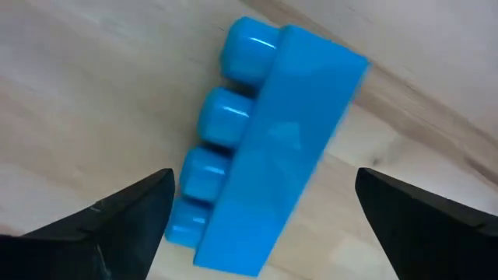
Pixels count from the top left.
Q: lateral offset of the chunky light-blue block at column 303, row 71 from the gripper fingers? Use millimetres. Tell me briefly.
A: That's 11 millimetres right.
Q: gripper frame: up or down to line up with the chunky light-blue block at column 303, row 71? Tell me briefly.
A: You'd move up.
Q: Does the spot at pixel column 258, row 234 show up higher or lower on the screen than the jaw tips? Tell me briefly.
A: The spot at pixel column 258, row 234 is lower in the image.
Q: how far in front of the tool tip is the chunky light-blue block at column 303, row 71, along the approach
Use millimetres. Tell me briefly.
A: Around 7 millimetres forward.
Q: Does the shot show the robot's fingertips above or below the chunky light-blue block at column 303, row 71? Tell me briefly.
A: The robot's fingertips appear below the chunky light-blue block at column 303, row 71 in the shot.
